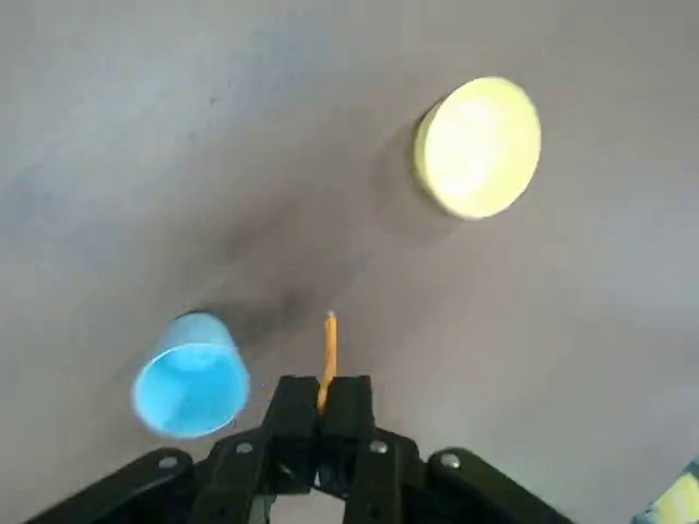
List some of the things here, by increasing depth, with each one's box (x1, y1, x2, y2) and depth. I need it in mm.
- blue cup: [132, 312, 249, 439]; 364 mm
- yellow cup: [415, 78, 541, 218]; 416 mm

